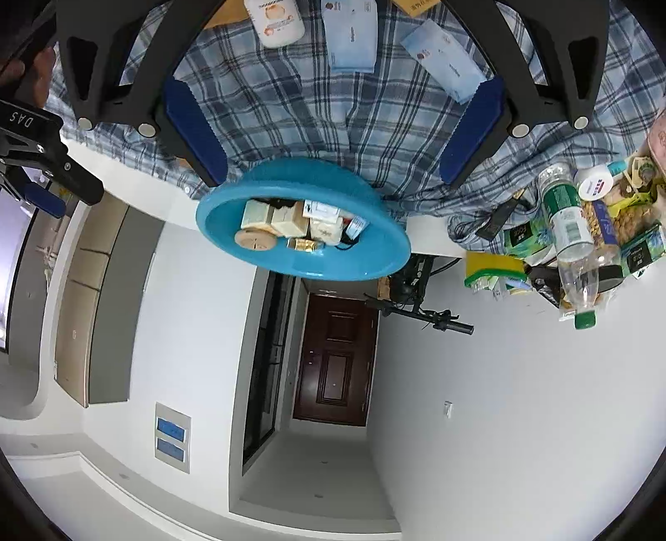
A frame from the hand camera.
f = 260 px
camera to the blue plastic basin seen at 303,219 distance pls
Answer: ~0.43 metres.
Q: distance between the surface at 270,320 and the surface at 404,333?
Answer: ~1.39 metres.
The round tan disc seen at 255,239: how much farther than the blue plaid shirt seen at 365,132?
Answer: ~0.17 metres.
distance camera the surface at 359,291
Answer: ~3.93 metres.
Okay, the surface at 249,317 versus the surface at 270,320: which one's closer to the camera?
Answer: The surface at 249,317.
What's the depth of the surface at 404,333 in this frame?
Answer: ~2.46 metres.
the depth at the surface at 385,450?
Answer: ~2.14 metres.
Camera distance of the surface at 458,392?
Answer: ~1.08 metres.
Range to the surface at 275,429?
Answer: ~2.75 metres.
